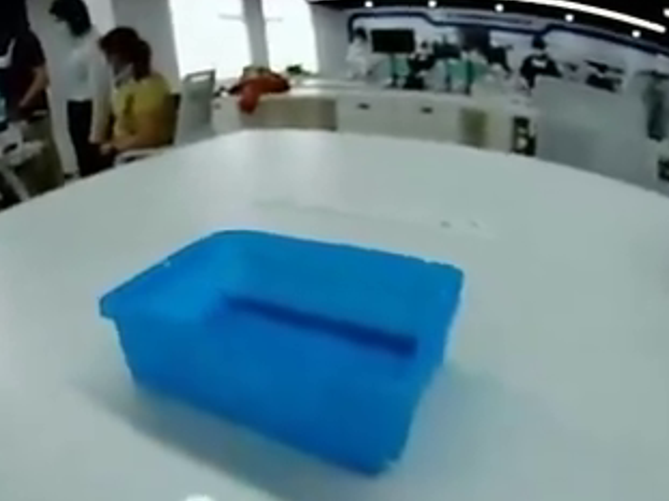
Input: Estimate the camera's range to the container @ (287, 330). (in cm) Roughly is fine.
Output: Roughly 28 cm.
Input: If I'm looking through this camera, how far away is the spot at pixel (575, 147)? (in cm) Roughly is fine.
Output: The camera is 137 cm from the spot at pixel (575, 147).
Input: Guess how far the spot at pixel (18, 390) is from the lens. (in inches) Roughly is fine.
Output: 9 in, roughly.
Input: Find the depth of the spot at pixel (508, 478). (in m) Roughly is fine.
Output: 0.18 m or so.
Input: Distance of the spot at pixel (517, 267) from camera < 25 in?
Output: Yes
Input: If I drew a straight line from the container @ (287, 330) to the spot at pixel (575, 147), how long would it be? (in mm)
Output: ~1457 mm
